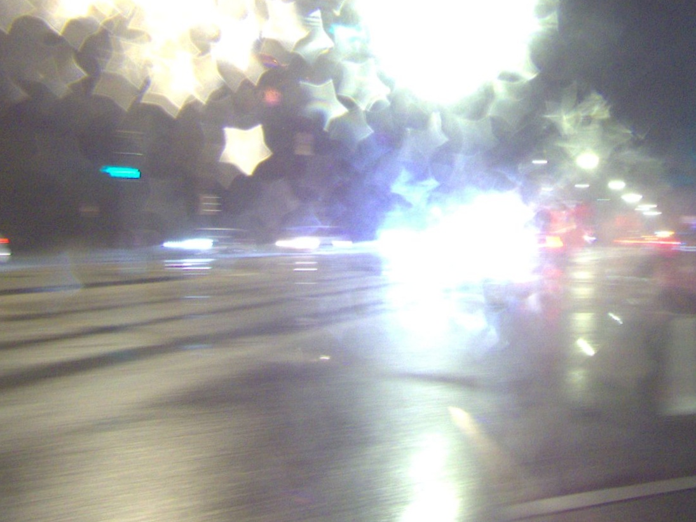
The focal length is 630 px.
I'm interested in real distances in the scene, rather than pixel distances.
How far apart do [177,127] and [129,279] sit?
146 ft

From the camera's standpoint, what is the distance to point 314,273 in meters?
17.5

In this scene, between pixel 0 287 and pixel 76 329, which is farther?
pixel 0 287

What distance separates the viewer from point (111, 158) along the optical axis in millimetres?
15151

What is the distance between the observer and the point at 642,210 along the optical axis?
44.3m

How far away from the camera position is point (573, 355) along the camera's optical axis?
24.2 feet

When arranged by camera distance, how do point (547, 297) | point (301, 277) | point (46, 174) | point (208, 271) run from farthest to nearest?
point (46, 174), point (208, 271), point (301, 277), point (547, 297)

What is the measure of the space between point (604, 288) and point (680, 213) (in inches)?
1292

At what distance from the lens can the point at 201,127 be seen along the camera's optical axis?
176ft

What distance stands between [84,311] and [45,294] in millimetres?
2193

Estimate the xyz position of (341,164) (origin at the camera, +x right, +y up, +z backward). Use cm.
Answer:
(-67, 1036, -6959)

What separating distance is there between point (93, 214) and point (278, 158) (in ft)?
56.3

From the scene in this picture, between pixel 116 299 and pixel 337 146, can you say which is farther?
pixel 337 146

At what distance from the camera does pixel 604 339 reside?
27.8ft

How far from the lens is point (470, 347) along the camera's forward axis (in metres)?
7.66

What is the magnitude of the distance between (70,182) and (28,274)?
3012 centimetres

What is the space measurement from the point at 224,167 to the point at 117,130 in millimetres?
36209

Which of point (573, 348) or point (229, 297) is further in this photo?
point (229, 297)

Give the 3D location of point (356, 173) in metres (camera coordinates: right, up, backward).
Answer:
(1.02, 9.33, -68.91)

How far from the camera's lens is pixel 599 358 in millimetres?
7400

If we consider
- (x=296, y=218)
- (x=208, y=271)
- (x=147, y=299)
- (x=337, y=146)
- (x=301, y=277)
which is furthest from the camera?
(x=337, y=146)

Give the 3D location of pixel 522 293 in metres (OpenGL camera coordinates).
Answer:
(4.01, -0.70, -14.25)

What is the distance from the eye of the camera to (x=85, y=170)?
40.7 metres
